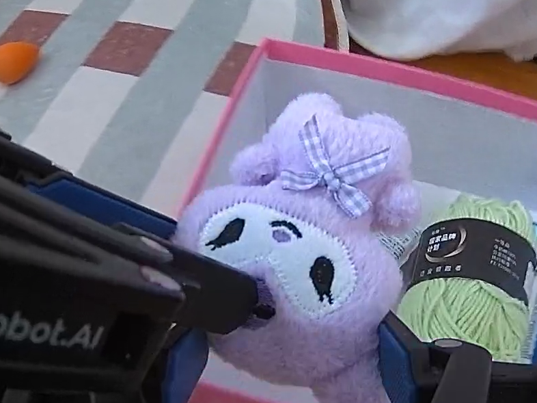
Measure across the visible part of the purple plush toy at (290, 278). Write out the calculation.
Real size ≈ 8.6 cm
Opposite edges: (279, 383), (312, 93)
Size in the image = √((312 - 279)² + (383 - 93)²) = 292 px
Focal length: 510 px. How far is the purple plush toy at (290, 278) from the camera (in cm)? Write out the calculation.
Distance = focal length · real size / size in the image = 510 · 8.6 / 292 = 15.0 cm
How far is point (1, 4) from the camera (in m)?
0.51
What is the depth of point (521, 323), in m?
0.25
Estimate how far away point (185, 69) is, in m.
0.44
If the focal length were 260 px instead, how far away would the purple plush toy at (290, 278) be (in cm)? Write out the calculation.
Distance = focal length · real size / size in the image = 260 · 8.6 / 292 = 7.7 cm
